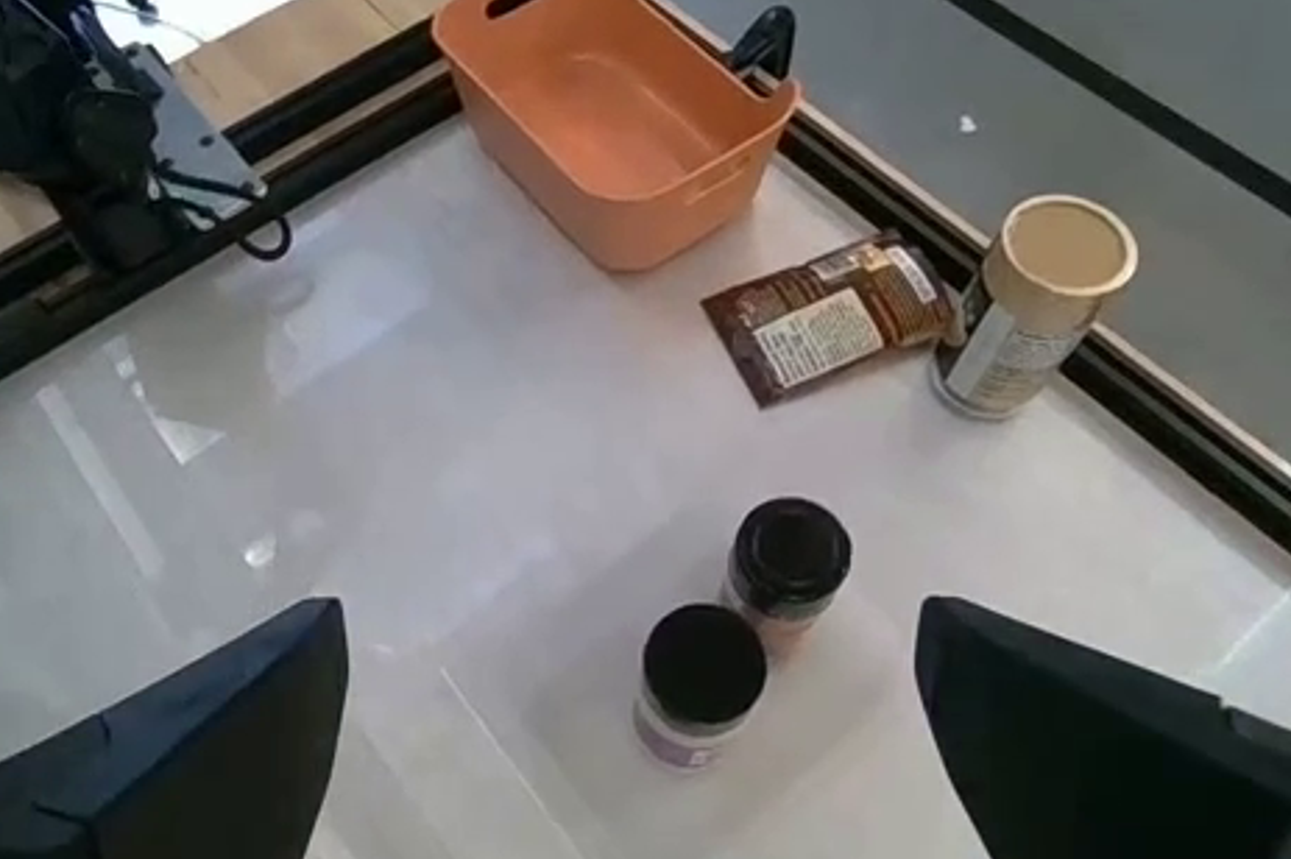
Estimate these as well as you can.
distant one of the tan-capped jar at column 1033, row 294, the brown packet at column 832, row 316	The brown packet.
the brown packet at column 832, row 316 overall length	12 centimeters.
